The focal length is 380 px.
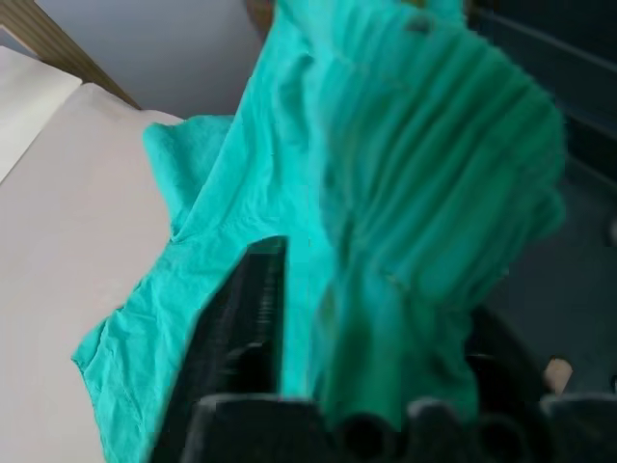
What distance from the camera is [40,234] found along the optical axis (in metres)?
0.342

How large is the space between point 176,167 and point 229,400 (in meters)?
0.267

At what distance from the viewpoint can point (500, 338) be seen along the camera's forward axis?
7.8cm

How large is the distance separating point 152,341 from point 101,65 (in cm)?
44.9

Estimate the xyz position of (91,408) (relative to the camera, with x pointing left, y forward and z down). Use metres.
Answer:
(0.151, 0.264, 0.126)

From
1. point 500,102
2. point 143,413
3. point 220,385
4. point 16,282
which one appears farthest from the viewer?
point 16,282

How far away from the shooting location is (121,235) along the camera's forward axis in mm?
316

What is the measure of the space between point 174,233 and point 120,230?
77mm

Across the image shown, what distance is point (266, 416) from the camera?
5.4 centimetres

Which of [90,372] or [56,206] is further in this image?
[56,206]

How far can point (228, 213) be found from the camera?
259mm

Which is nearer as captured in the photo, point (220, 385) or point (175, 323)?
point (220, 385)

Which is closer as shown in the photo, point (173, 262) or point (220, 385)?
point (220, 385)

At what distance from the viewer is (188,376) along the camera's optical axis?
0.065m

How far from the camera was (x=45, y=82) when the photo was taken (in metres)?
0.435

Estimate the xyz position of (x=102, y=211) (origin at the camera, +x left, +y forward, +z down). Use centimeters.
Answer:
(17.9, 33.2, -1.5)

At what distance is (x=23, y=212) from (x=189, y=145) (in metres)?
0.188

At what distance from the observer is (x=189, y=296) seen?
0.252 meters

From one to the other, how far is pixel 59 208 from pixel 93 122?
0.321ft

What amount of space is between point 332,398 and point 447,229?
47 mm

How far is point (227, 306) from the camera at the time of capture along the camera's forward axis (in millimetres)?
72

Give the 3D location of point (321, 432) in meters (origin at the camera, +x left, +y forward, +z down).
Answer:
(-0.002, 0.052, 0.028)

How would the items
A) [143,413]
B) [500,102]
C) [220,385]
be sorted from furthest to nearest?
1. [143,413]
2. [500,102]
3. [220,385]
